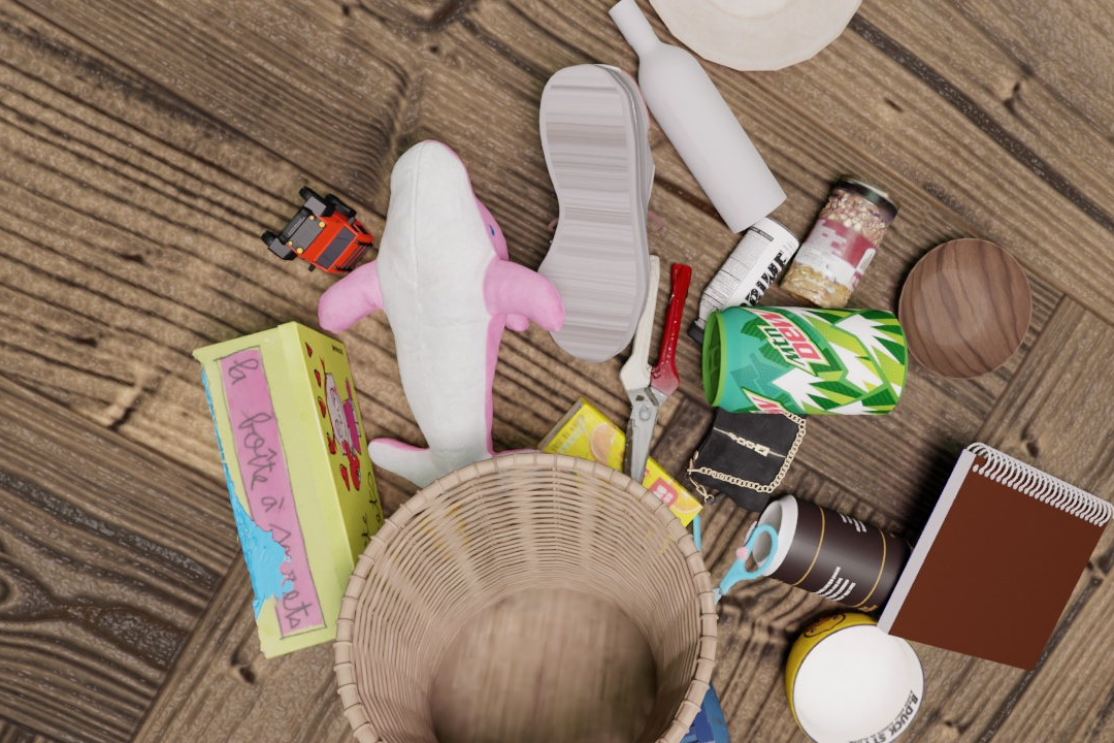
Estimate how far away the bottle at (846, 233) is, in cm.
77.6
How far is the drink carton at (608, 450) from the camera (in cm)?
78.3
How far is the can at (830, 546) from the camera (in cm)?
80.4
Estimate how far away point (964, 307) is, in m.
0.794
